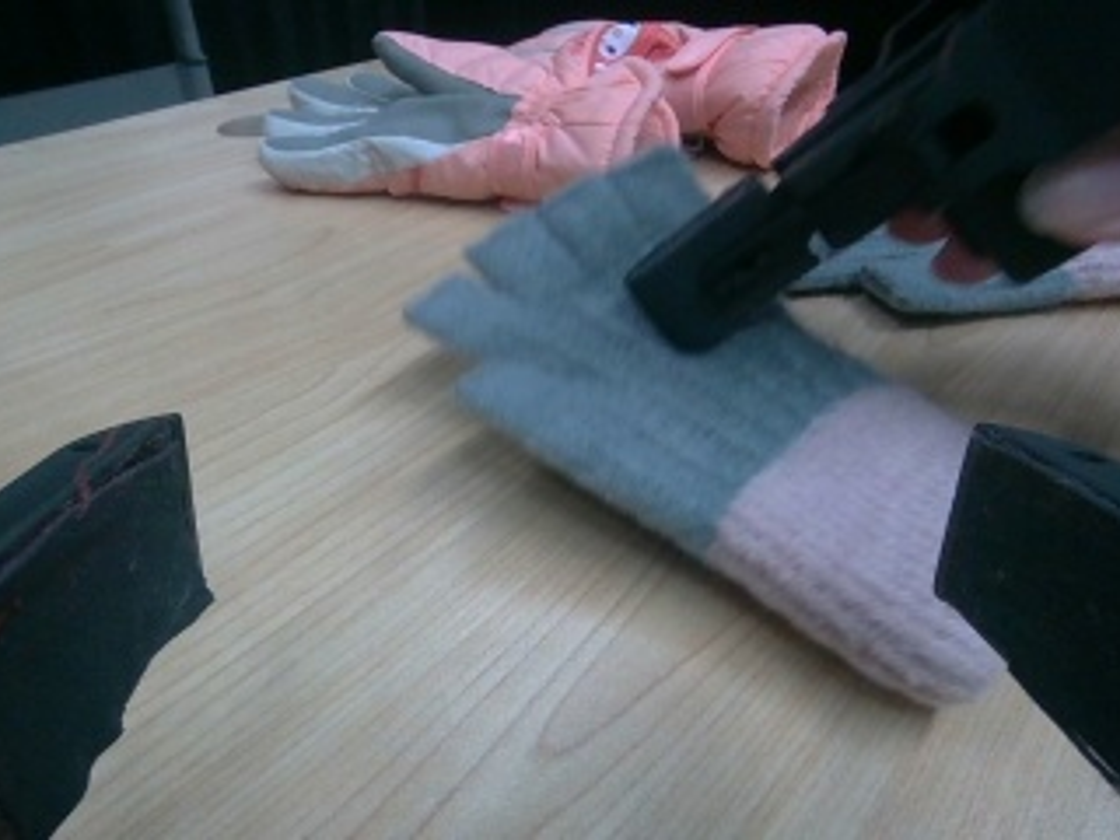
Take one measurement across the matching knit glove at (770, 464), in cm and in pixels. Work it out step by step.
Actual span ~ 15.8 cm
Opposite edges: (510, 220), (992, 673)
Apparent span = sqrt((992 - 510)**2 + (673 - 220)**2) = 661 px
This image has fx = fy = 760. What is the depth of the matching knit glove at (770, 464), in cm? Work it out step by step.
Distance = focal length * actual span / apparent span = 760 * 15.8 / 661 = 18.2 cm
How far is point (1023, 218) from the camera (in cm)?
14.4
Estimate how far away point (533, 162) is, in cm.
31.2
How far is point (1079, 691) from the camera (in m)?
0.072
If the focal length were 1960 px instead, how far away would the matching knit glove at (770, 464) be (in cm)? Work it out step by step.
Distance = focal length * actual span / apparent span = 1960 * 15.8 / 661 = 46.9 cm
